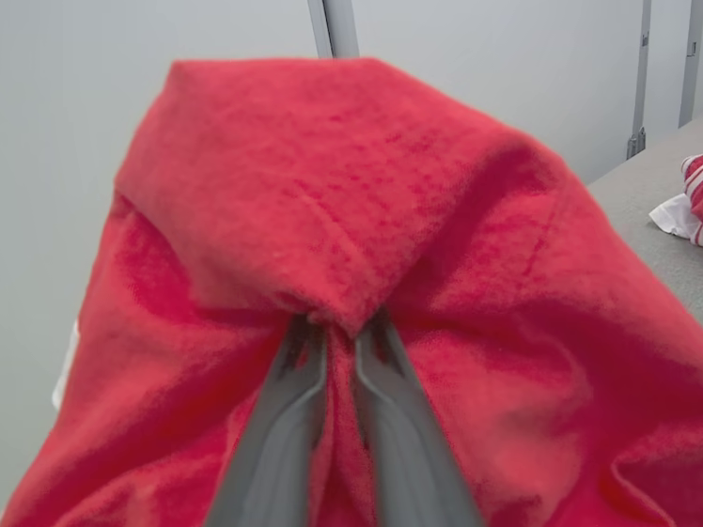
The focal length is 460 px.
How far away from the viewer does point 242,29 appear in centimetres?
59.0

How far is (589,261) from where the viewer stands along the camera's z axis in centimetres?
9.1

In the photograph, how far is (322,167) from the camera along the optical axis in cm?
8.7

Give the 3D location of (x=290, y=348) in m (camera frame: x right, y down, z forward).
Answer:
(-0.011, 0.015, 0.083)

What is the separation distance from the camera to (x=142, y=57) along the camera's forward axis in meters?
0.523

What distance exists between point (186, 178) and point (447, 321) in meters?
0.061

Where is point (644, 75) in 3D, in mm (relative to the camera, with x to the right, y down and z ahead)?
(917, -590, 1427)

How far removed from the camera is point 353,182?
0.087 meters

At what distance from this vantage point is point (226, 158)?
0.090m

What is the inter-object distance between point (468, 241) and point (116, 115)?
541mm

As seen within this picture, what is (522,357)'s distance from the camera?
9.5cm

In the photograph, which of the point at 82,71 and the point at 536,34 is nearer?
the point at 82,71

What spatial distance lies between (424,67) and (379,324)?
81.5 cm

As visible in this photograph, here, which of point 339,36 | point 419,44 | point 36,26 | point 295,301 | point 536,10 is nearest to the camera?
point 295,301

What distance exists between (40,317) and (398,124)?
1.846ft

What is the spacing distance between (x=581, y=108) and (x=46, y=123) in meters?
1.207

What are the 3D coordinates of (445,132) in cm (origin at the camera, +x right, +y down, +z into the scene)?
(1.8, -2.5, 8.9)

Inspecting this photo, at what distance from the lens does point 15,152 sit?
0.465 meters

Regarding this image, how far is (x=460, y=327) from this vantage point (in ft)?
0.307

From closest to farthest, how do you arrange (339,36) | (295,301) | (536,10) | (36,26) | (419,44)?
1. (295,301)
2. (36,26)
3. (339,36)
4. (419,44)
5. (536,10)

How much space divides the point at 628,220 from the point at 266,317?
60.3cm

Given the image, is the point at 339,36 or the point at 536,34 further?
the point at 536,34

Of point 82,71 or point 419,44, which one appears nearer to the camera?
point 82,71
